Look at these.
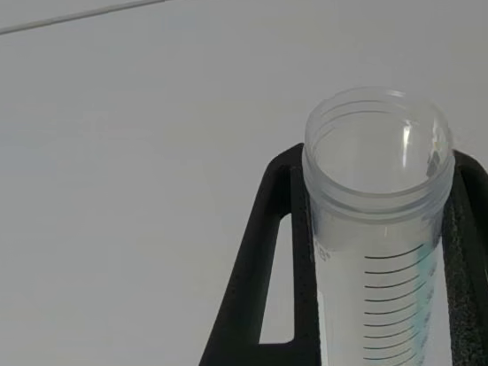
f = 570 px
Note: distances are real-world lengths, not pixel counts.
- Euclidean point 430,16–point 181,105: 7 inches
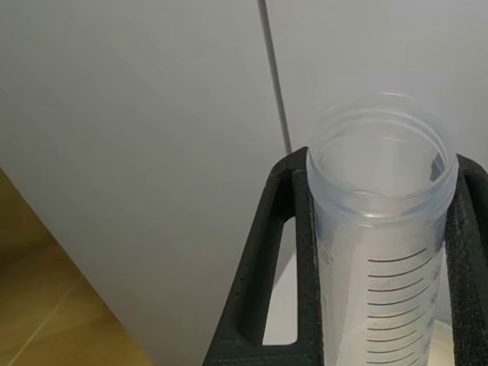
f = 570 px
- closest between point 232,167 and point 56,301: point 232,167
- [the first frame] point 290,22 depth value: 16 inches
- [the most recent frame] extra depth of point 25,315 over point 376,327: 47 inches
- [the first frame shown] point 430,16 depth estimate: 15 inches
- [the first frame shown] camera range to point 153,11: 17 inches
